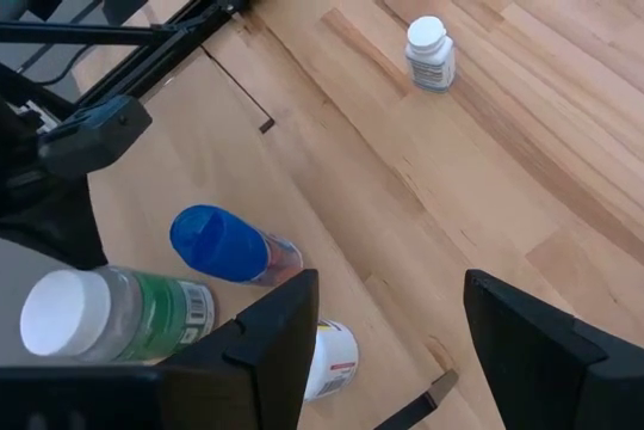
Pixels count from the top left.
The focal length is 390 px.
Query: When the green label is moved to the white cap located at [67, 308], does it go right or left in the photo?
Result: left
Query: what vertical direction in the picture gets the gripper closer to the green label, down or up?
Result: down
